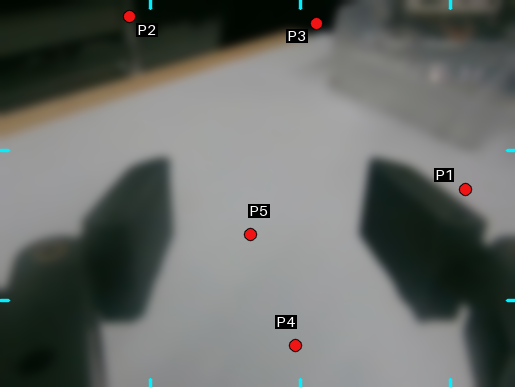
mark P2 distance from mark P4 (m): 1.845
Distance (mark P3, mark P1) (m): 1.037
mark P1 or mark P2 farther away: mark P2
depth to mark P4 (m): 0.207
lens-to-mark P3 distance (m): 1.199
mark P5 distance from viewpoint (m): 0.268
